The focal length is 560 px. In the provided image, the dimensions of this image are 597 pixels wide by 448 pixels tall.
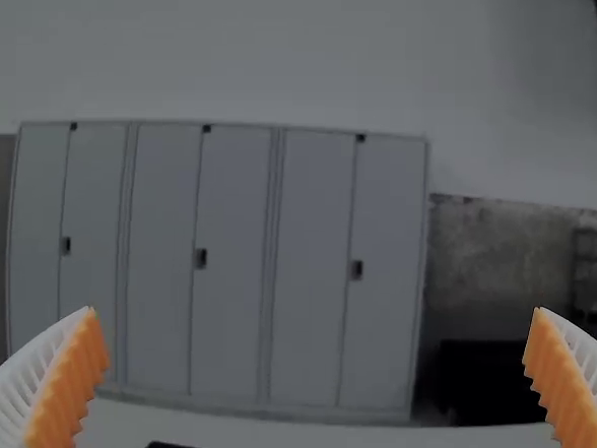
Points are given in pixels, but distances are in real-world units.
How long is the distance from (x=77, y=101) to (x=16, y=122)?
63.5 centimetres

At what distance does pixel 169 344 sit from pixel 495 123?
2.935 meters

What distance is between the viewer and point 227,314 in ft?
11.631

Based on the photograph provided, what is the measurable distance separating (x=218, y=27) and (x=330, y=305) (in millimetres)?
2326

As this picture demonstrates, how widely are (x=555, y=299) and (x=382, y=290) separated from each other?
159.5cm

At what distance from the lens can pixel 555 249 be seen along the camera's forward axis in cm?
403.1

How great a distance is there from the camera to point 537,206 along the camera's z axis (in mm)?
4055

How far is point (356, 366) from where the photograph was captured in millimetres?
3516

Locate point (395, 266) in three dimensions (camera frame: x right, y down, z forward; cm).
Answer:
(61.6, 27.1, 352.6)

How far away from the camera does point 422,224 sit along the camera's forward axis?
138.94 inches

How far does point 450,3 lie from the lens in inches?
163.07

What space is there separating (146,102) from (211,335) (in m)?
1.883

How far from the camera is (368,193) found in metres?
3.543

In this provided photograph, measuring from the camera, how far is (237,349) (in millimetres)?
3538

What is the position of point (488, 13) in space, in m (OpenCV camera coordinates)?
(1.571, -1.768, 4.135)

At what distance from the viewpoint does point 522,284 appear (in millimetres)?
4023

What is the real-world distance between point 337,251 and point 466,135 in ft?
4.779

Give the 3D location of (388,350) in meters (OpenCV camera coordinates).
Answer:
(0.577, 0.820, 3.513)
